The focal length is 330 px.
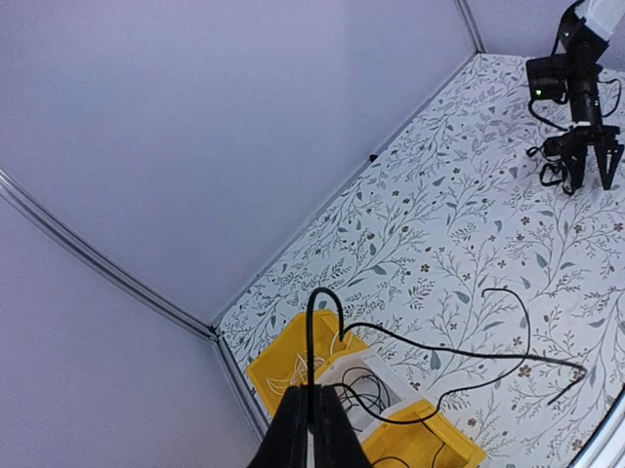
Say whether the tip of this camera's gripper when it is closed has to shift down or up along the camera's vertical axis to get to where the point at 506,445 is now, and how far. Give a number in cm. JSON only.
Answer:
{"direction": "down", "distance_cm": 22.2}

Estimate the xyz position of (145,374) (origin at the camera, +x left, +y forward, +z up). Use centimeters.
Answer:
(27.1, 47.0, -24.1)

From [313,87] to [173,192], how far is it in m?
0.386

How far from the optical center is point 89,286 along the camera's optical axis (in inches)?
20.75

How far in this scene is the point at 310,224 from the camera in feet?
2.647

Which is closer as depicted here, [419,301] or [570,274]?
[570,274]

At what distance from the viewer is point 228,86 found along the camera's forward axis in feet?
2.029

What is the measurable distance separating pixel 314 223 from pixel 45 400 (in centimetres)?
65.6

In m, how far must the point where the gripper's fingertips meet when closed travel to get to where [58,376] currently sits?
0.399

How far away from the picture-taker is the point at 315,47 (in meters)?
0.669

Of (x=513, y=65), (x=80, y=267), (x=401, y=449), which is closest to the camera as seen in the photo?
(x=401, y=449)

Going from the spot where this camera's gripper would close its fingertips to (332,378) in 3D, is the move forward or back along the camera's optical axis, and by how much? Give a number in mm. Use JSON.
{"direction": "forward", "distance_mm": 355}

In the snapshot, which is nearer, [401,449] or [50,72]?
[401,449]

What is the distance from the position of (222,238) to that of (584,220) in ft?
2.371

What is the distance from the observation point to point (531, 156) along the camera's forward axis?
1.792 feet

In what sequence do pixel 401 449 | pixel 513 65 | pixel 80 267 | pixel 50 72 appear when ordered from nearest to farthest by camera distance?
pixel 401 449, pixel 50 72, pixel 80 267, pixel 513 65

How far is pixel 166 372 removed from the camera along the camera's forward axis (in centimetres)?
52.6

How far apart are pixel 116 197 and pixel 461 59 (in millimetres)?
1024

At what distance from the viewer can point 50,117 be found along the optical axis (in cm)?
46.6

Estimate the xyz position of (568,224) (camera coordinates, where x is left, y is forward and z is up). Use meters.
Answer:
(-0.423, 0.430, 0.008)

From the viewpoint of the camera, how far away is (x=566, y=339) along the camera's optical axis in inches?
13.43

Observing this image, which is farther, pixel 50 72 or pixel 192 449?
pixel 50 72

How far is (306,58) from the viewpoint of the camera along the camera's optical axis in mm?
671

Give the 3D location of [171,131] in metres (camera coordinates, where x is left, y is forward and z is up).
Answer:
(0.272, 0.599, 0.194)

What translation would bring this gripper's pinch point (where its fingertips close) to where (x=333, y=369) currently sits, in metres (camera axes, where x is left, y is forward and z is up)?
(-0.034, 0.351, -0.147)

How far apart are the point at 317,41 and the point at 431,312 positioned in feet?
1.991

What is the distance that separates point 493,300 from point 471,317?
43 mm
